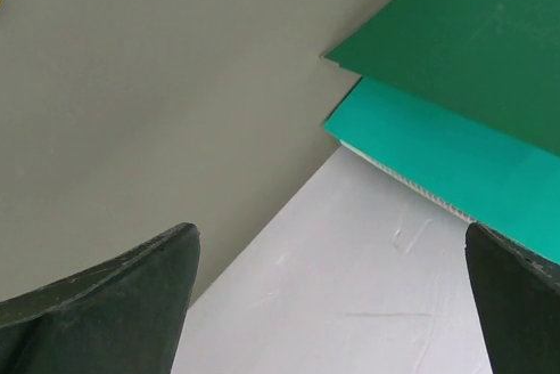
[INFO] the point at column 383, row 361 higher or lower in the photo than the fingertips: lower
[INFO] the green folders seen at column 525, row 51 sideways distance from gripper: right 0.187m
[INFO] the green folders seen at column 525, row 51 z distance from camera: 0.442m
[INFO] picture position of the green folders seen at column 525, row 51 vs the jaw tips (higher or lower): higher
